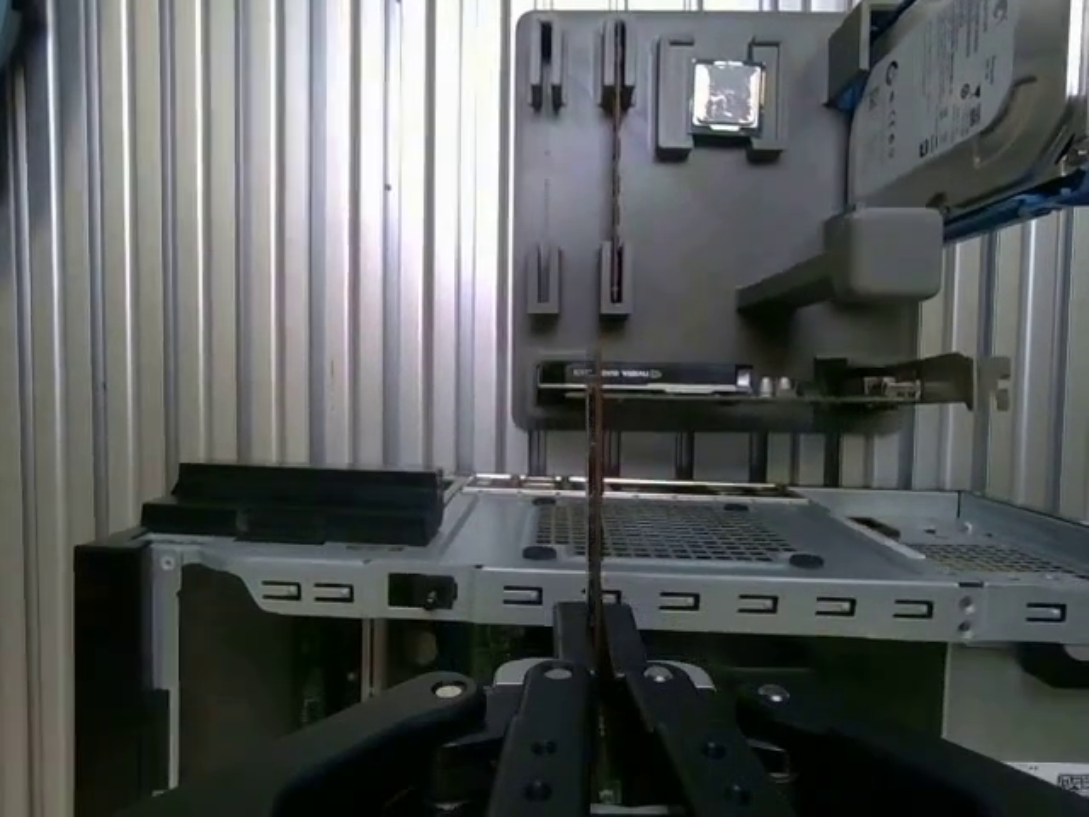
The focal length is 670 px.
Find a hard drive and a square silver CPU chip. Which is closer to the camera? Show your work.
Hard drive: pixel (970, 114), depth ≈ 24.5 cm
Square silver CPU chip: pixel (727, 85), depth ≈ 32.9 cm
Compare the depths: 24.5 < 32.9
Answer: hard drive
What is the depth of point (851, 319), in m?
0.35
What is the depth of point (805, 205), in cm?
34.3
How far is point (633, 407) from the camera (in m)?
0.35
